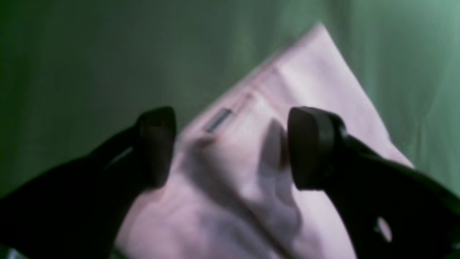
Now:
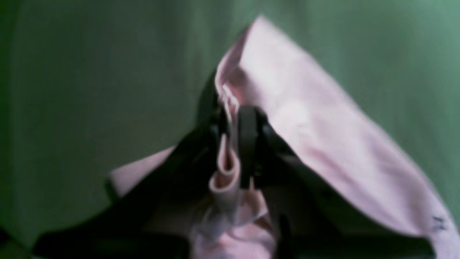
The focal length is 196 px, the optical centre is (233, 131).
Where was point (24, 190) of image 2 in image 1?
hidden
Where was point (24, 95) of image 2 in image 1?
[52, 83]
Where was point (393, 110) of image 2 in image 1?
[422, 150]
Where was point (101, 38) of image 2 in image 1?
[145, 33]
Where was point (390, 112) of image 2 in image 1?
[419, 152]
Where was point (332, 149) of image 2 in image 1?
hidden
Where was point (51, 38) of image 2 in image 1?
[91, 25]
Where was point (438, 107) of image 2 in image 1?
out of view
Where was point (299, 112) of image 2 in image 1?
hidden
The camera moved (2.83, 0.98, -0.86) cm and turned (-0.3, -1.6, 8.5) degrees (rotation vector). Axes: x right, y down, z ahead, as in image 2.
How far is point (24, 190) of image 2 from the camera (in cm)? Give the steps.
In image 1: hidden, so can't triangulate
Depth by eye ≈ 11.4 cm
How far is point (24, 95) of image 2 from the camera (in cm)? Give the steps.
In image 1: (52, 83)
Lens distortion: too large to triangulate
Depth by eye ≈ 11.5 cm
